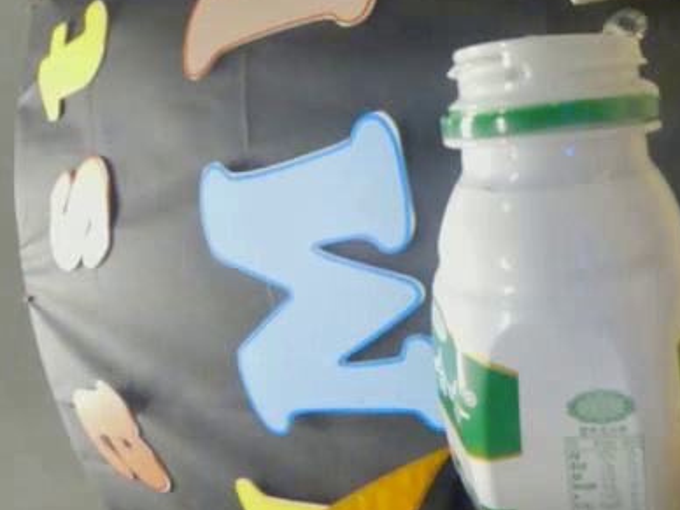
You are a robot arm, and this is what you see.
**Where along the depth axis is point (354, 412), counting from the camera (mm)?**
673

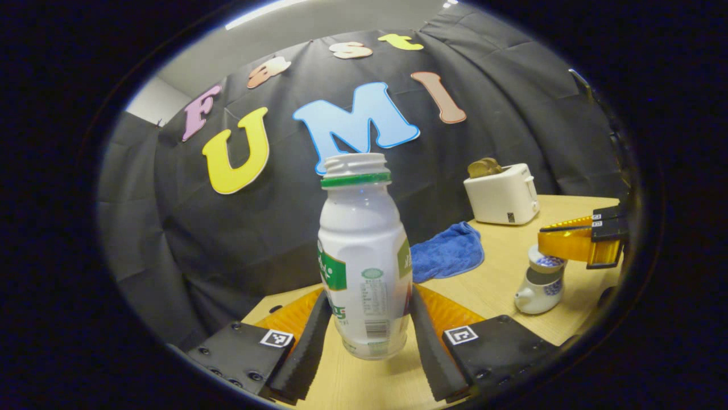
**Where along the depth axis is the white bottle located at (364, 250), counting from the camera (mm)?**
88

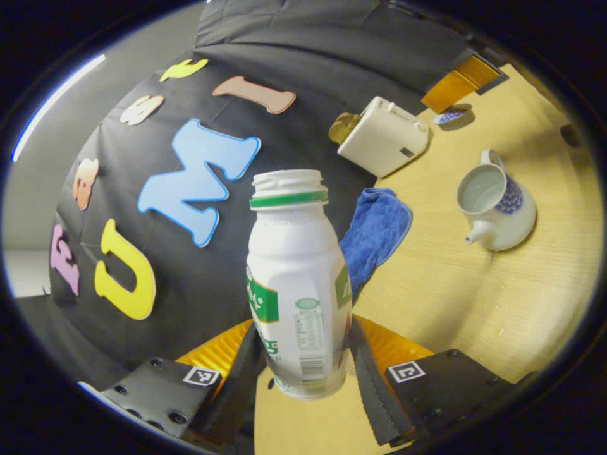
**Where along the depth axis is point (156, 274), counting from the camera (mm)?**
511

